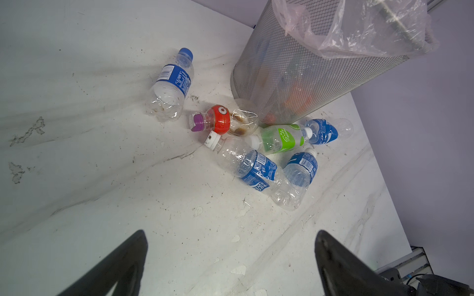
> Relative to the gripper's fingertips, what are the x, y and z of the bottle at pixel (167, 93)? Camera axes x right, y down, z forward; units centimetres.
(-10.7, -13.1, 18.0)
